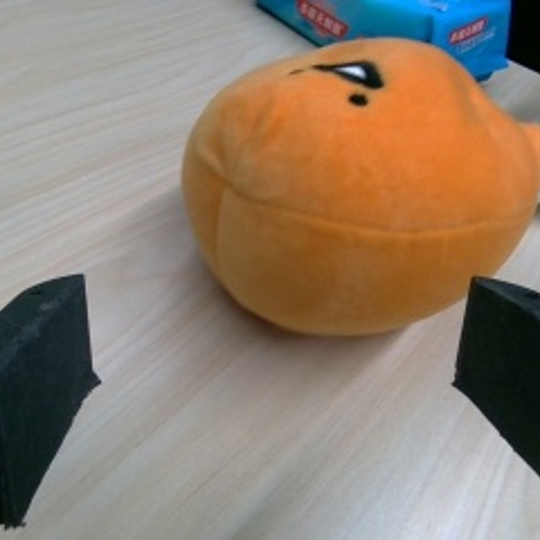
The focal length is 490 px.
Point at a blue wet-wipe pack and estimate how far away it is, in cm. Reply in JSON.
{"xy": [464, 25], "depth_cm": 35.5}
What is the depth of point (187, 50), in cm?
37.5
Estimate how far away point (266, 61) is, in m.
0.385
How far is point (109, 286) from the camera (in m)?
0.213
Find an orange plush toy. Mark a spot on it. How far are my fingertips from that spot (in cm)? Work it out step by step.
Where the fingertips would meet: at (273, 302), depth ≈ 11.4 cm
Orange plush toy: at (365, 176), depth ≈ 13.9 cm
Forward = object depth − fingertip depth = 13.9 − 11.4 = 2.5 cm
Right of the fingertips ≈ 2.9 cm
Down from the fingertips ≈ -3.4 cm
Straight-line distance = √(forward² + right² + down²) = √(2.5² + 2.9² + (-3.4)²) = 5.1 cm
